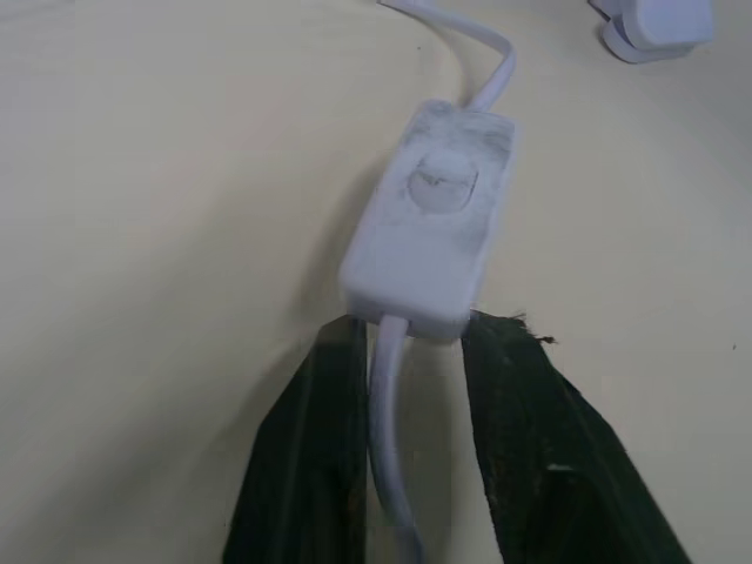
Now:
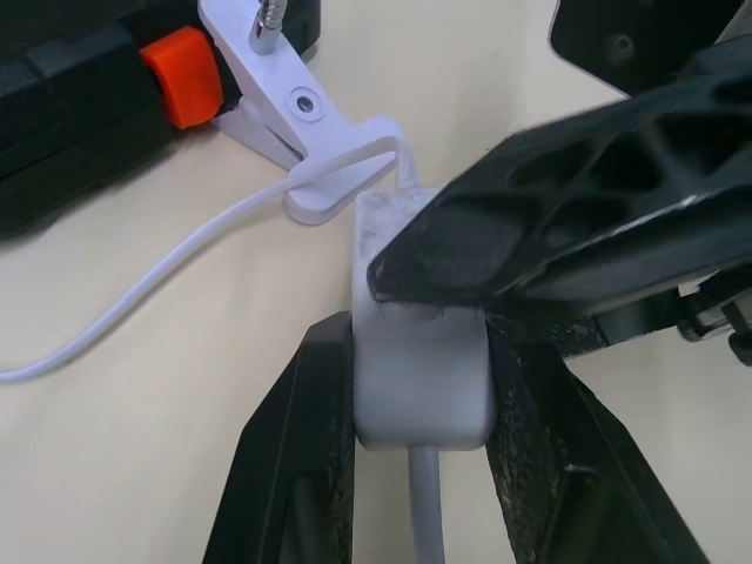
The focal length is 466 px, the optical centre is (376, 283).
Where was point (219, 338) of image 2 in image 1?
[523, 95]
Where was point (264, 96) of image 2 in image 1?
out of view
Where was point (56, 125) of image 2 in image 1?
out of view
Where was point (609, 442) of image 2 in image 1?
on the gripper
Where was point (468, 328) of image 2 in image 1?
moved
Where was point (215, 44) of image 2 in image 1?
out of view
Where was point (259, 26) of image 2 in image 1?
out of view
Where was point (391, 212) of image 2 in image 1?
moved
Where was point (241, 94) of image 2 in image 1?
out of view
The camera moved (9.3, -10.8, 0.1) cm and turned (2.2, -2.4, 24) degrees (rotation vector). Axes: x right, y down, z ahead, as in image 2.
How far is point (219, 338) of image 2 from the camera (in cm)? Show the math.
Same point in image 1: (523, 95)
Lens distortion: small
With the camera's turn undone = (523, 95) rotated by (-2.2, 2.4, -24) degrees = (456, 66)
Disparity in y = 66 - 338 = -272 px
Pixels from centre = 66 - 283 = -217 px
Depth = (focal length × move down - pixels from centre × move ahead) / disparity = (466 × (-10.8) - (-217) × 0.1) / (-272) = (-5032.8 - (-21.7)) / (-272) = -5011.1 / (-272) = 18.4 cm
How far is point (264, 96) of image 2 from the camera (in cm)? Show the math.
Same point in image 1: out of view, so can't triangulate
Depth by eye ≈ 21.1 cm
